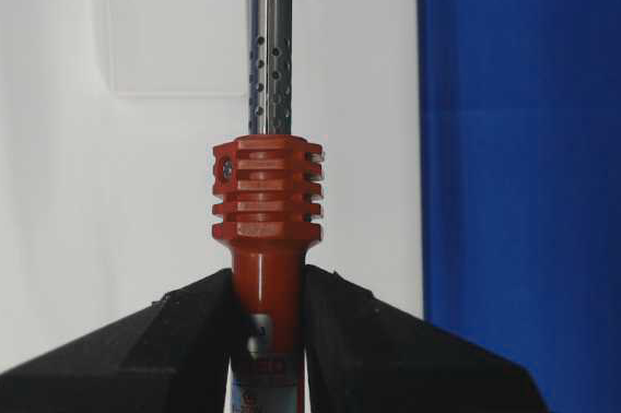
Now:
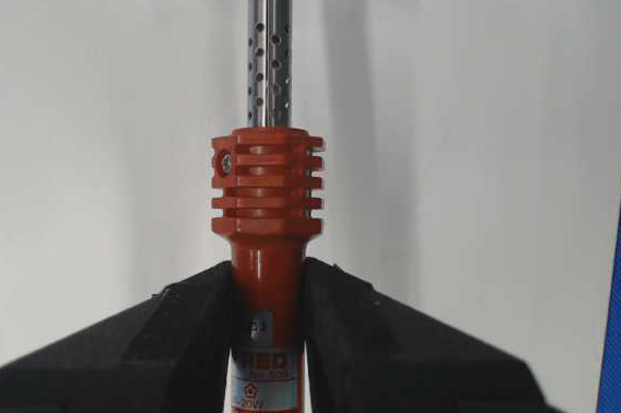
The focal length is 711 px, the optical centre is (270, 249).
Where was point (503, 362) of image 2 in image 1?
on the gripper
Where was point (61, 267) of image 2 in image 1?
[35, 280]
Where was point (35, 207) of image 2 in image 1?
[19, 238]
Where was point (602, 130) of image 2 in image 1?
[400, 185]
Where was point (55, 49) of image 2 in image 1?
[35, 134]
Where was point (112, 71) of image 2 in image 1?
[72, 148]
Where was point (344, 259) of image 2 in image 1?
hidden
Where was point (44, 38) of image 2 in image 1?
[28, 127]
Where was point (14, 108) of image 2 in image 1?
[7, 172]
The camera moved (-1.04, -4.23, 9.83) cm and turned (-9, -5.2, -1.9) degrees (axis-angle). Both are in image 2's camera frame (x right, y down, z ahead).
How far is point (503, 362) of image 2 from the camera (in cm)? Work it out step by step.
In image 1: it moves with the camera, so can't triangulate
Depth: about 8.5 cm
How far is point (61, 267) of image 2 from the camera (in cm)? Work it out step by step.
In image 1: (35, 280)
Lens distortion: small
With the camera's turn undone = (35, 280) rotated by (9, 5.2, 1.9) degrees = (105, 162)
Disparity in y = 162 - 267 = -105 px
Pixels from centre = 162 - 249 = -87 px
Depth = (focal length * move down - pixels from centre * move ahead) / disparity = (711 * (-4.23) - (-87) * 9.83) / (-105) = (-3007.53 - (-855.21)) / (-105) = -2152.32 / (-105) = 20.5 cm
